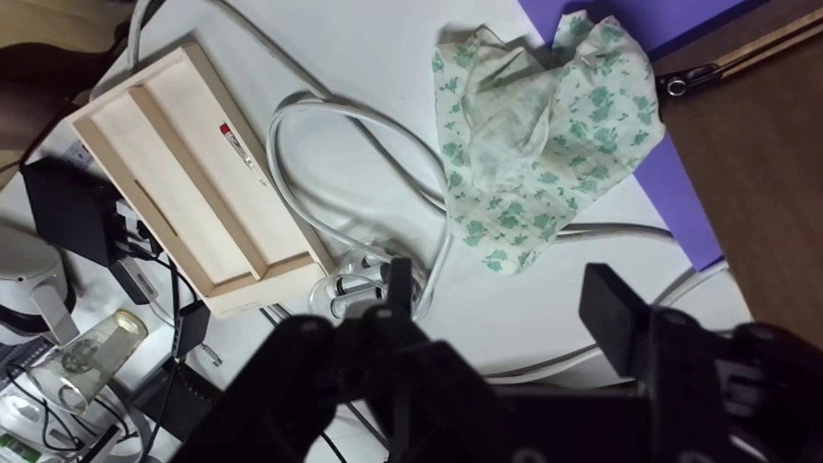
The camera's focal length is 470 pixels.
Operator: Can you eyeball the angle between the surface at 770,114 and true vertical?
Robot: 23 degrees.
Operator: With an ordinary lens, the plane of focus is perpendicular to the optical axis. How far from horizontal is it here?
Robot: 37 degrees.
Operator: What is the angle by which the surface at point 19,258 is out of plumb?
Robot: 4 degrees.
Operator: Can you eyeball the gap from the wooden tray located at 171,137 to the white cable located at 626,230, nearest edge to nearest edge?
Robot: 24.2 cm.
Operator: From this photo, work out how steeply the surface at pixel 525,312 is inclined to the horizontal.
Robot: 0 degrees.
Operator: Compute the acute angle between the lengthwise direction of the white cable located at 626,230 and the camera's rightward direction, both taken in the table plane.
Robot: 9 degrees.
